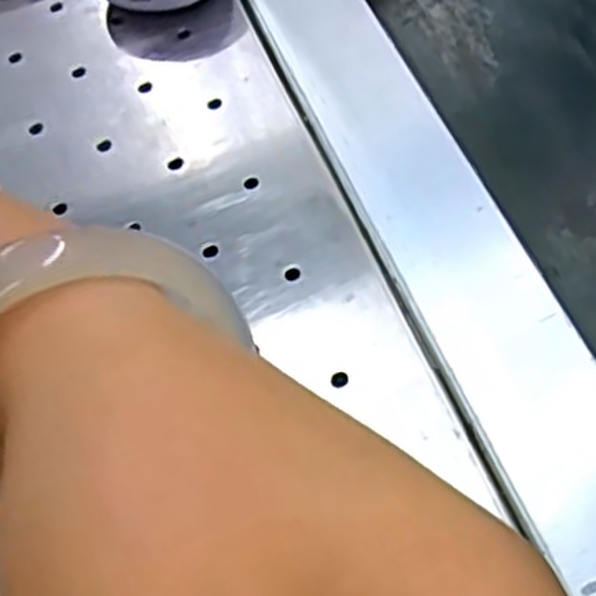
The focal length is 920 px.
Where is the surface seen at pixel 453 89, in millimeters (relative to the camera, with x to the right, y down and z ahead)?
(54, -71, 314)

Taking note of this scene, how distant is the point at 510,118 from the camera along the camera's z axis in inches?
11.75

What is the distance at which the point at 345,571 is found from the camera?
11.6 centimetres

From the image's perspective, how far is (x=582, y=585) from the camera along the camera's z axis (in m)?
0.208

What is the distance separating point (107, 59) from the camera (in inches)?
13.63

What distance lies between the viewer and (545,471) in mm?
228

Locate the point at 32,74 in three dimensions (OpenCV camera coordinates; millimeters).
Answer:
(-95, -80, 350)

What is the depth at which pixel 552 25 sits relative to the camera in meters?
0.321

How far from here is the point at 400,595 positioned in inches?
4.54

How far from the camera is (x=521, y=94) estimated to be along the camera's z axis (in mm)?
304

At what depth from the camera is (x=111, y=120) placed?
0.329 meters
